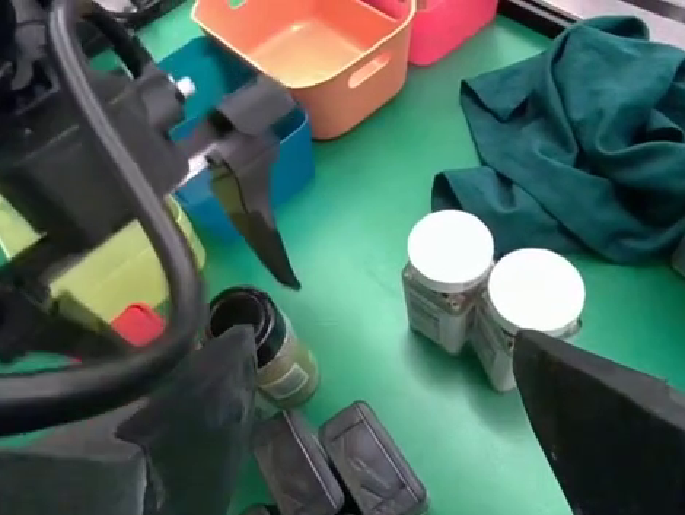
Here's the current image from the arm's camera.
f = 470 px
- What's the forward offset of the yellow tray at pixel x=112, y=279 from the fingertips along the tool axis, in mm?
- approx. 221 mm
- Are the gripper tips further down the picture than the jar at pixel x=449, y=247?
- yes
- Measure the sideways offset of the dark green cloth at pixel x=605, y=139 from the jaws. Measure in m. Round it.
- 0.17 m right
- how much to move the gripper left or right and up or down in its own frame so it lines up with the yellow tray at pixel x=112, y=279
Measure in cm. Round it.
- 18 cm left, then 7 cm down
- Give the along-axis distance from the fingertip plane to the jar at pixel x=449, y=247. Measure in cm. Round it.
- approx. 15 cm
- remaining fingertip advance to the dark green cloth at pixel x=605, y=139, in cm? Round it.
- approx. 24 cm
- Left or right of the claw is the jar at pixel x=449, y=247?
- right
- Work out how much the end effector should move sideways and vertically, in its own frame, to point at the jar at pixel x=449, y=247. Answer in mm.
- 47 mm right, then 24 mm down
